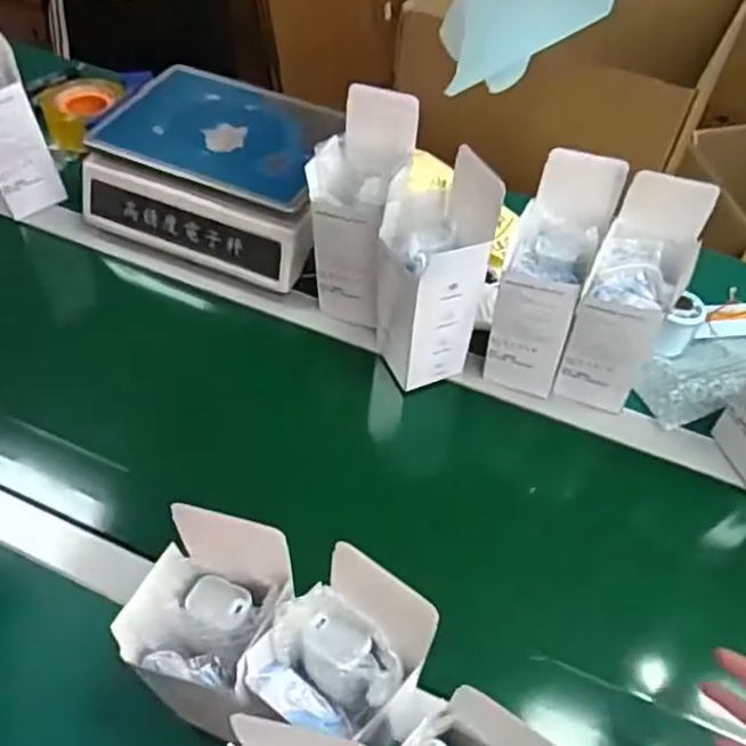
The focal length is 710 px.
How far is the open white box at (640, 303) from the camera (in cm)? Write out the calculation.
Edge pixels: (680, 177), (584, 404)
Actual size: about 23.1 cm
Size in the image = sqrt((680 - 584)^2 + (404 - 177)^2) = 246 px
Depth = focal length * actual size / size in the image = 710 * 23.1 / 246 = 66.7 cm
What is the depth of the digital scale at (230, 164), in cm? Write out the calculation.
Edge pixels: (85, 141), (310, 209)
Actual size: about 28.5 cm
Size in the image = sqrt((310 - 85)^2 + (209 - 141)^2) = 235 px
Depth = focal length * actual size / size in the image = 710 * 28.5 / 235 = 86.1 cm
